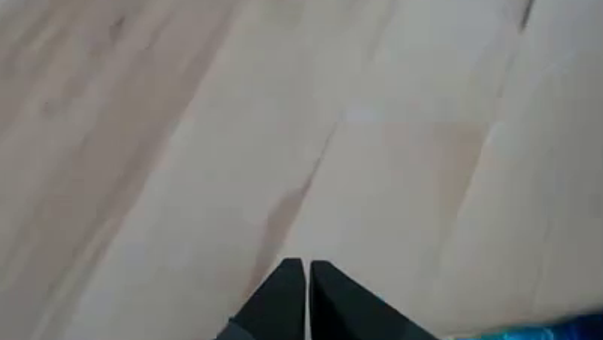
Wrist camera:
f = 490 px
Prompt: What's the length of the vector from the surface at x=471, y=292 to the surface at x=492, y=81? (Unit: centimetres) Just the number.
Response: 6.6

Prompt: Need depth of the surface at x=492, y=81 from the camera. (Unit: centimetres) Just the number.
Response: 16.0

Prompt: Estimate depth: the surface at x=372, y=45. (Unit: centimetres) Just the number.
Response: 15.7

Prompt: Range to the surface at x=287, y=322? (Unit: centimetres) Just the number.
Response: 7.3

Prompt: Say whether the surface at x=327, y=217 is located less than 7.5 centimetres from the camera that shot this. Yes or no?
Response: No

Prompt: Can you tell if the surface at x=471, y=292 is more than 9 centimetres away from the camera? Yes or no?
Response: Yes

